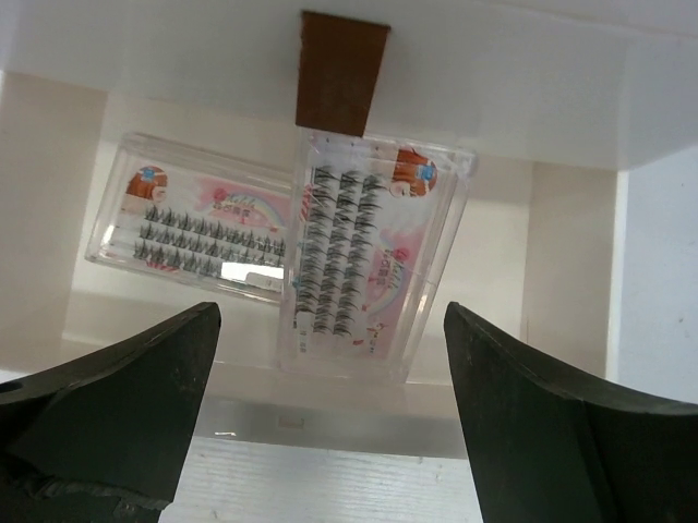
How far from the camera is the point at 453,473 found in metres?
0.23

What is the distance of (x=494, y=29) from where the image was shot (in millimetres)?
93

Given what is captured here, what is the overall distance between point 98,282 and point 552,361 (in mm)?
211

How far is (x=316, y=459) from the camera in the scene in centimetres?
21.9

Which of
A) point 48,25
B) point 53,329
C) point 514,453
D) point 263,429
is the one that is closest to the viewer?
point 514,453

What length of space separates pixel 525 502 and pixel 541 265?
154 millimetres

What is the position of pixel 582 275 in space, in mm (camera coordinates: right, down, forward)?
(101, 3, 183)

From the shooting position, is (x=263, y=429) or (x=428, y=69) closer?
(x=428, y=69)

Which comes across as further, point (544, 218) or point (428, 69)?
point (544, 218)

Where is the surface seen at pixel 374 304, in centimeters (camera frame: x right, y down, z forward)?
(1.1, 1.6, 18.3)

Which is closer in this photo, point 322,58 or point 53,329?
point 322,58

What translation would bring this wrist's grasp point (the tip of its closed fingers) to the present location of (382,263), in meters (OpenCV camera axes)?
(0.020, -0.019, 0.025)

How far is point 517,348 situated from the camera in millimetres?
103

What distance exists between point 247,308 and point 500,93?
0.514 feet

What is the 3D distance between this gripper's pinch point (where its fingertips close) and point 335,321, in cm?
3.6

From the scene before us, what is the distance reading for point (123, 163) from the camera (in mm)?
215

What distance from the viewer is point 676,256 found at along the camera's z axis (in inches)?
9.85

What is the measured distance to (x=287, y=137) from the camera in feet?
0.74

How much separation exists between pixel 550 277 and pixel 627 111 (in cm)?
10.0

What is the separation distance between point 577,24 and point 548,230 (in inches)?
5.51

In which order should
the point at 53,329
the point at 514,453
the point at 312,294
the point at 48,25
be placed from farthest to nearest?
the point at 53,329
the point at 312,294
the point at 48,25
the point at 514,453

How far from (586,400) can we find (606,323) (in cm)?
11.4

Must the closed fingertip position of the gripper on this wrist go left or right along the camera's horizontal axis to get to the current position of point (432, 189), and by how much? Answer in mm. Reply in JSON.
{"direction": "right", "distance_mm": 38}

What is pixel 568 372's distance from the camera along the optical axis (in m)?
0.09

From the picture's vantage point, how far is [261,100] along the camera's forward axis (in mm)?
136

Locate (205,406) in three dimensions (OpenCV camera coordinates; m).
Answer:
(-0.050, 0.048, 0.147)

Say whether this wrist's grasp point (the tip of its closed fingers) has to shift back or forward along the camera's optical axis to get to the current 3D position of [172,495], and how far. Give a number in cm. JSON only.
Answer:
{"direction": "back", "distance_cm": 3.5}
